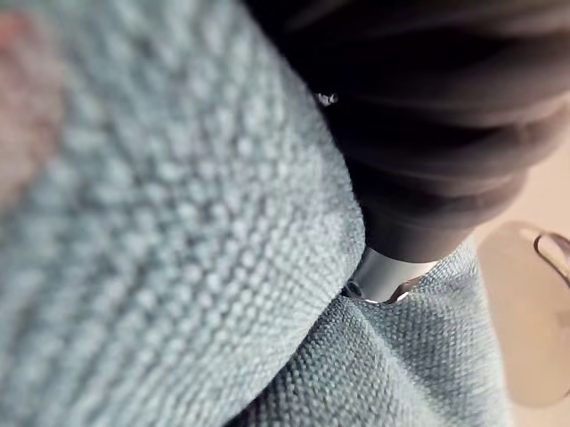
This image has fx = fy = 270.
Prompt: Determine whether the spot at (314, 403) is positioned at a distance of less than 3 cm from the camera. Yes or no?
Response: no

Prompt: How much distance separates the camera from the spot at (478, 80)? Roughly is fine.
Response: 0.04 m

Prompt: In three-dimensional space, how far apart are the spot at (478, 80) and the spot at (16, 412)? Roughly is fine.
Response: 0.09 m

